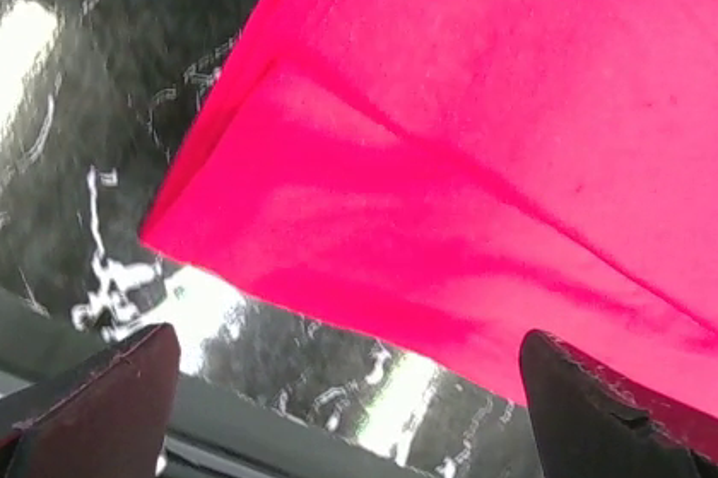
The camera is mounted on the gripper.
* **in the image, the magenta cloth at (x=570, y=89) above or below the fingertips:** above
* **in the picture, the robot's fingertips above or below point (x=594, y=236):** below
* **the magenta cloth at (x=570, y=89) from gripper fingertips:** 234 millimetres
